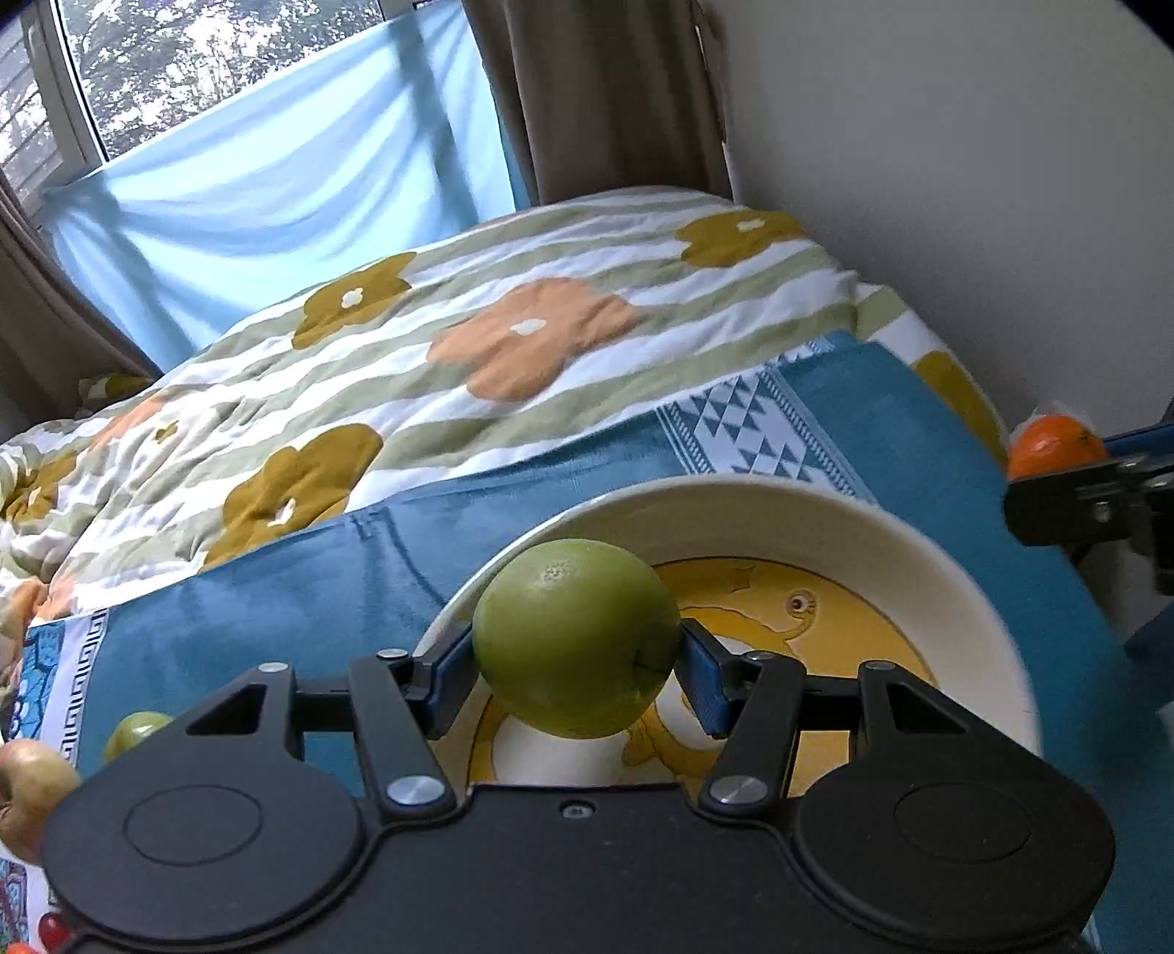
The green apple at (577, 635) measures 49mm across.
